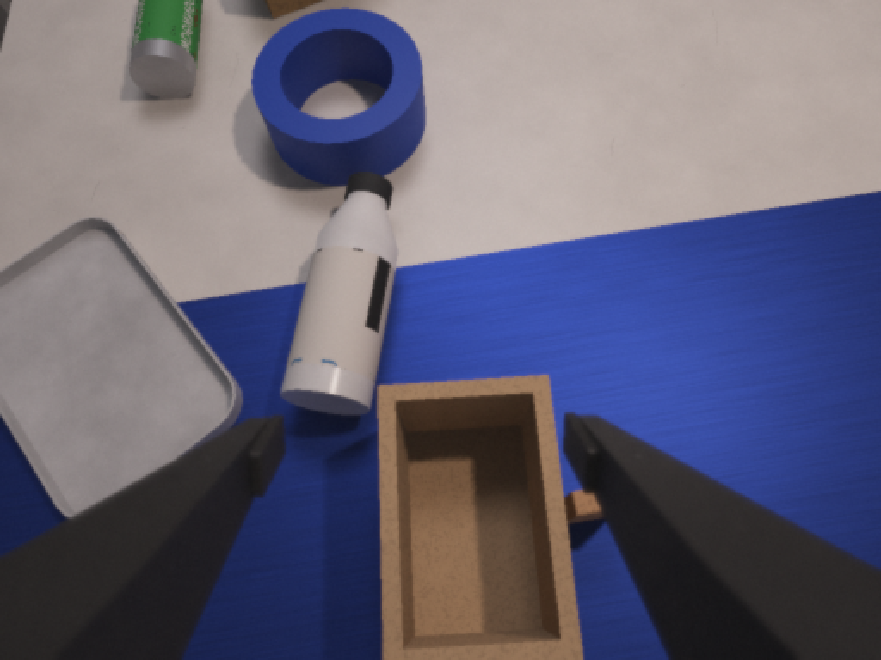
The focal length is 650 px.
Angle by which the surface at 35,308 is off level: 0°
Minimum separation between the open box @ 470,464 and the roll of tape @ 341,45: 17.3 cm
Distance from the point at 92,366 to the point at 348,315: 17.9 cm
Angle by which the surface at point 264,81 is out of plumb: 90°
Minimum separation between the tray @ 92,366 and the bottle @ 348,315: 3.4 cm
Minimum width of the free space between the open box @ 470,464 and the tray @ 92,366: 9.5 cm
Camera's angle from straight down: 21°
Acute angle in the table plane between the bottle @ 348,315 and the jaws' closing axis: 81°
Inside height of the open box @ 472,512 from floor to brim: 7.1 cm
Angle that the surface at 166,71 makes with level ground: 90°
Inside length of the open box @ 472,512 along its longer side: 10.9 cm
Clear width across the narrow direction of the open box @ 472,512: 6.8 cm
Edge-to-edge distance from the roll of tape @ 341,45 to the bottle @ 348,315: 1.6 cm
